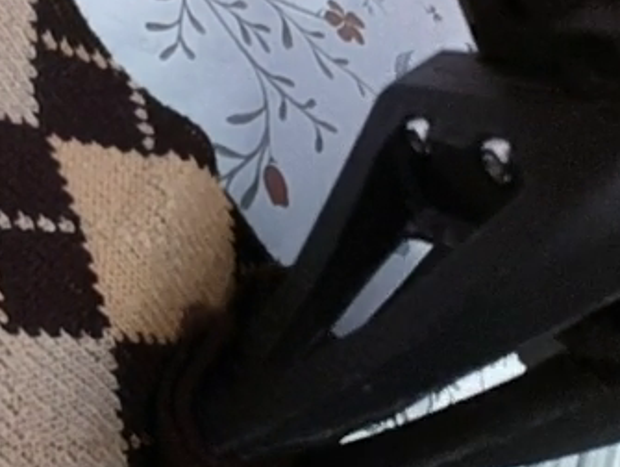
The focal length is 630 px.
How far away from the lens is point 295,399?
0.090 meters

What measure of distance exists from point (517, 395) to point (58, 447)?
0.069 metres

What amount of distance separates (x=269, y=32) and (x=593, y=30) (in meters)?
0.106

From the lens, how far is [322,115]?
6.61 inches

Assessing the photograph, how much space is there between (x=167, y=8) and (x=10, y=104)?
6.5 centimetres

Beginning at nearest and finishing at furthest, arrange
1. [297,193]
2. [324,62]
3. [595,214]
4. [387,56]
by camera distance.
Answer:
[595,214]
[297,193]
[324,62]
[387,56]

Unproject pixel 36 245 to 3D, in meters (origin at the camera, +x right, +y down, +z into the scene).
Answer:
(-0.040, 0.002, 0.087)

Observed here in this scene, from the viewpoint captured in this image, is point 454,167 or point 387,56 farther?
point 387,56

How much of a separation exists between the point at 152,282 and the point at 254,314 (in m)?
0.021

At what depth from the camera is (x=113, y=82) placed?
0.331 feet

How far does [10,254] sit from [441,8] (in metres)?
0.221

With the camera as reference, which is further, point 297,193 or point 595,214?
point 297,193

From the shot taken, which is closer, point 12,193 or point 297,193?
point 12,193

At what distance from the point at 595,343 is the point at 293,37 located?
11.9 cm

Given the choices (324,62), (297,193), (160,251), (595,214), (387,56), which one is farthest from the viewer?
(387,56)

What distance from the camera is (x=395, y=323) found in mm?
88

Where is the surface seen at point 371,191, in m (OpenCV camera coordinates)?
(0.011, -0.008, 0.116)

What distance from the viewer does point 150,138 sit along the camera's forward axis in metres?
0.103

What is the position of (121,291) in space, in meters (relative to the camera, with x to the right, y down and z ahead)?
(-0.029, 0.009, 0.094)

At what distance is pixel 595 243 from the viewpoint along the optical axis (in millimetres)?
78

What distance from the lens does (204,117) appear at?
0.138 metres

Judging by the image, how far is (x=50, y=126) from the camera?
0.305 ft

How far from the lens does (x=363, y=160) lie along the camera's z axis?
11.8cm
